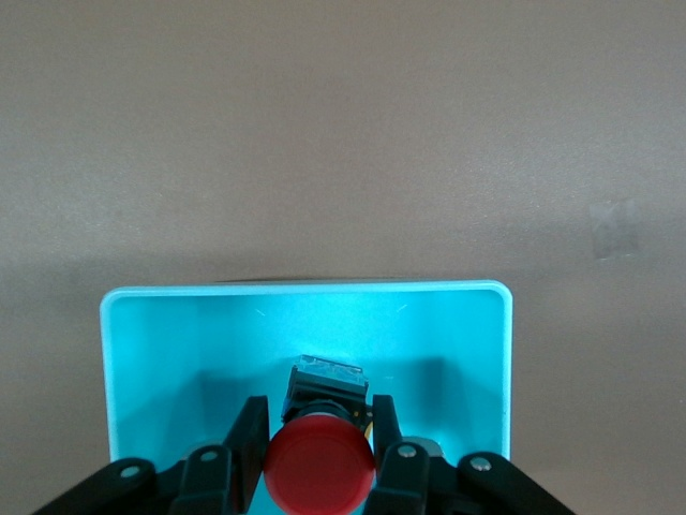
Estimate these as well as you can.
spatial distance point (413,416) to point (170,56) (millimeters): 223
point-to-point distance point (270,190)–point (165,82) (millimeters): 75
point (85,122) range from camera (millimeters): 207
point (165,82) distance from viewpoint (millimeters): 207
